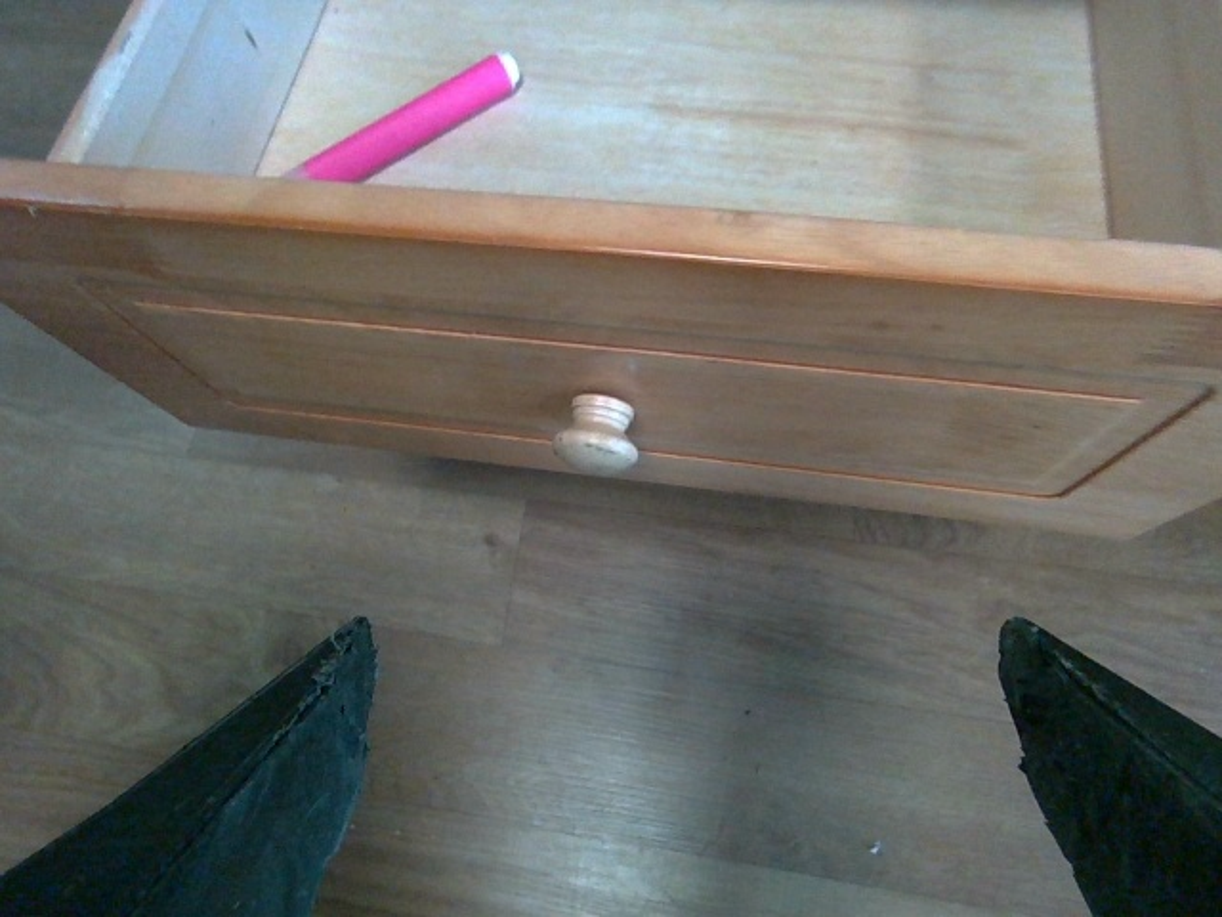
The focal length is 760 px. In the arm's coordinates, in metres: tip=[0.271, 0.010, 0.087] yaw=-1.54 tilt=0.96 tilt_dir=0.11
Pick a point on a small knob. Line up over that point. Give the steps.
Small knob: at (596, 447)
Going straight down, the gripper lands at: (688, 778)
Gap right in the picture ≈ -0.023 m
Gap up in the picture ≈ 0.072 m
Picture right, in the arm's axes = (cos(yaw), sin(yaw)) = (cos(-1.54), sin(-1.54)) = (0.031, -1.000)
Picture up, in the arm's axes = (-sin(yaw), cos(yaw)) = (1.000, 0.031)
Move = gap right × picture right + gap up × picture up = -0.023 × (0.031, -1.000) + 0.072 × (1.000, 0.031) = (0.071, 0.025) m
Target = tip + move = (0.271, 0.010) + (0.071, 0.025) = (0.342, 0.035) m
Length of the move = √(0.071² + 0.025²) = 0.075 m
Lined up already (within 0.02 m)? 0.075 ≥ 0.02, so no
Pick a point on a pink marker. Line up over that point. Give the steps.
Pink marker: at (451, 104)
Going straight down, the gripper lands at: (688, 778)
Gap right in the picture ≈ -0.088 m
Gap up in the picture ≈ 0.239 m
Picture right, in the arm's axes = (cos(yaw), sin(yaw)) = (cos(-1.54), sin(-1.54)) = (0.031, -1.000)
Picture up, in the arm's axes = (-sin(yaw), cos(yaw)) = (1.000, 0.031)
Move = gap right × picture right + gap up × picture up = -0.088 × (0.031, -1.000) + 0.239 × (1.000, 0.031) = (0.236, 0.095) m
Target = tip + move = (0.271, 0.010) + (0.236, 0.095) = (0.507, 0.105) m
Length of the move = √(0.236² + 0.095²) = 0.254 m
Lined up already (within 0.02 m)? 0.254 ≥ 0.02, so no
